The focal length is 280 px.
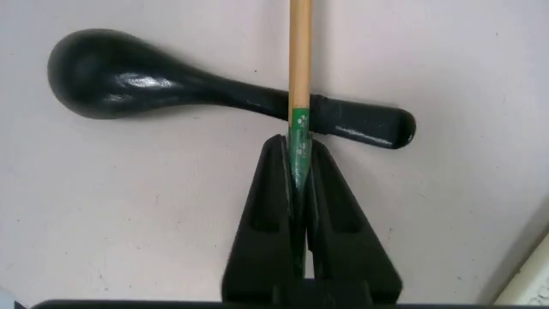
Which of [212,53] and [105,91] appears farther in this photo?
[212,53]

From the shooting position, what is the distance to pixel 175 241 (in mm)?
139

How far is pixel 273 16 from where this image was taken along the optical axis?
147mm

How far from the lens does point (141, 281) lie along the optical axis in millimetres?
137

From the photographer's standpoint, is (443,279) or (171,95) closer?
(171,95)

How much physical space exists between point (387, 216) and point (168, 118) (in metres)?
0.124

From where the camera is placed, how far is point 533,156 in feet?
0.491

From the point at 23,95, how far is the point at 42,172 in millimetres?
40

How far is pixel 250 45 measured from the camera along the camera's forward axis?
0.477 ft

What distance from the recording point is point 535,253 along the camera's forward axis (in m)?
0.144

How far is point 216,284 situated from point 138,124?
0.089 m

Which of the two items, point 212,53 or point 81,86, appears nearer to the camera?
point 81,86

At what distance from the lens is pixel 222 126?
142 mm

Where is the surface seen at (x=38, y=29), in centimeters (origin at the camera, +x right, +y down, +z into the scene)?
(-11.9, -6.3, 13.8)

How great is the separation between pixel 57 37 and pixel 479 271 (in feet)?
0.830

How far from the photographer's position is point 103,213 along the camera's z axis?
13.7cm

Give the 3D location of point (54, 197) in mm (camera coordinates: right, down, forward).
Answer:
(-108, 21, 135)

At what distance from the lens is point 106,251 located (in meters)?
0.136

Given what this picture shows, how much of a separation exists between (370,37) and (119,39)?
12.1 centimetres

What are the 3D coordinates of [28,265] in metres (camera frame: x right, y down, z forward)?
(-0.119, 0.053, 0.133)

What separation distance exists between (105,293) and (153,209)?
0.153 ft
